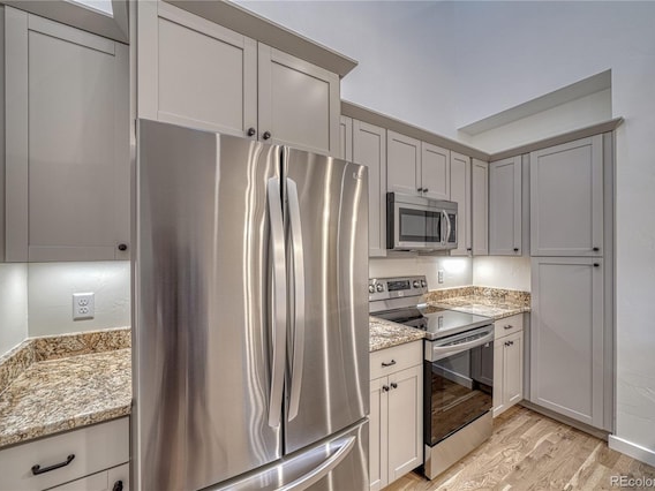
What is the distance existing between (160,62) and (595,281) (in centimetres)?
308

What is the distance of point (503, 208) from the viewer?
288cm

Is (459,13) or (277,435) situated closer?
(277,435)

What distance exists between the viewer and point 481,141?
3.36 meters

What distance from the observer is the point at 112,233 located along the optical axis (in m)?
1.24

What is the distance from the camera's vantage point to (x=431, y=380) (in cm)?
181

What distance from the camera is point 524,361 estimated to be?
2689mm

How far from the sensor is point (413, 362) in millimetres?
1786

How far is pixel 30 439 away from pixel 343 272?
3.73ft

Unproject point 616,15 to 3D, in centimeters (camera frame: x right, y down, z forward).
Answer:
(213, -170, 228)

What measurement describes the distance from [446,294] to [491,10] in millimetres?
2832

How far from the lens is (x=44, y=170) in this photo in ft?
3.73

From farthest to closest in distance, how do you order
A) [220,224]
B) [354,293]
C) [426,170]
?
[426,170], [354,293], [220,224]

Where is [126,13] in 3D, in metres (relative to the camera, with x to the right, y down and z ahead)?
(-0.80, -0.92, 1.13)

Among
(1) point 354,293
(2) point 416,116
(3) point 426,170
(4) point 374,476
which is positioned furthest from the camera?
(2) point 416,116

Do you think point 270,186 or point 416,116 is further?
point 416,116

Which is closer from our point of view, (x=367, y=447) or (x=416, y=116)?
(x=367, y=447)

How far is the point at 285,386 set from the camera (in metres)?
1.08

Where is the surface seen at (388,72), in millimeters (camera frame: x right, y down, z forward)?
(535, -1552, 2669)

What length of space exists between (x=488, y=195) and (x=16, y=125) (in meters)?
3.37

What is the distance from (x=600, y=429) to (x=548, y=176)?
6.54 feet

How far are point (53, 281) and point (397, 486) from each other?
2.21 meters

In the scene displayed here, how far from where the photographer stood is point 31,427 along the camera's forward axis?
2.74 ft
